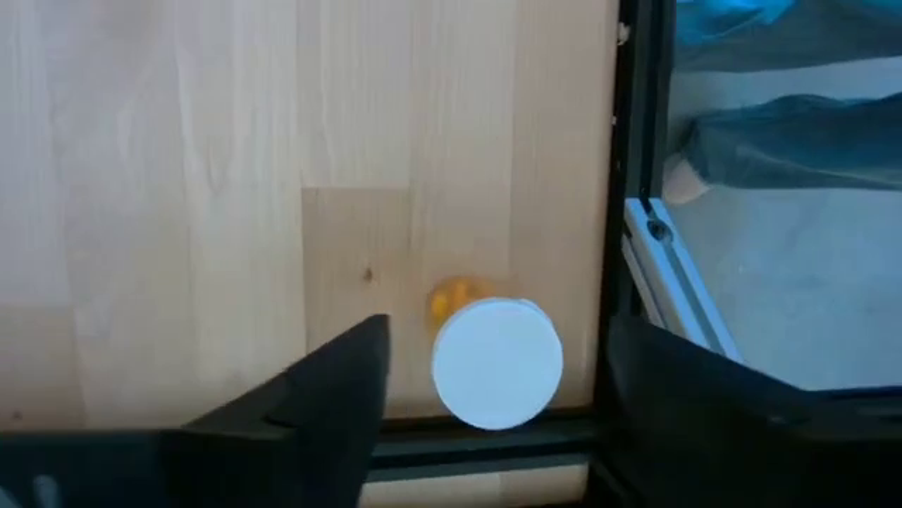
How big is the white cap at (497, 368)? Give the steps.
Actual size ≈ 4.5 cm
Opposite edges: (497, 298), (497, 429)
Size in the image = 429 − 298 = 131 px
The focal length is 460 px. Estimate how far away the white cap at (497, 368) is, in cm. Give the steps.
Depth = focal length × actual size ÷ size in the image = 460 × 4.5 ÷ 131 = 15.8 cm
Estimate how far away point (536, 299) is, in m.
0.22
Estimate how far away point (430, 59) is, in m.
0.20
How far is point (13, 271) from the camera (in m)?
0.18
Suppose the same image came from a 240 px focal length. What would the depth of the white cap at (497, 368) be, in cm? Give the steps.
Depth = focal length × actual size ÷ size in the image = 240 × 4.5 ÷ 131 = 8.2 cm
